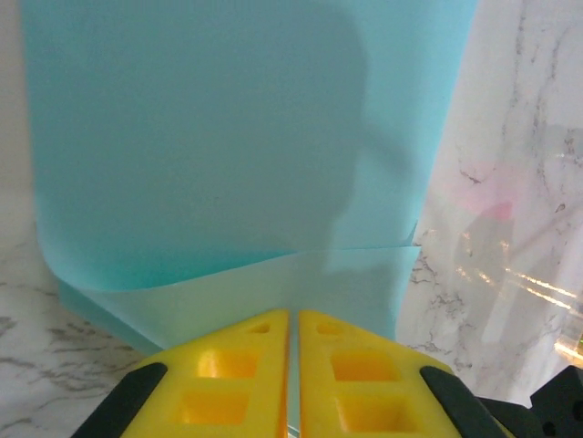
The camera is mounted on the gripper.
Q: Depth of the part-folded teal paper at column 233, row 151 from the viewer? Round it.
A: Roughly 7 cm.
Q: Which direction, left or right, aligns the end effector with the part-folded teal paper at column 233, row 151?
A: Left, I think.
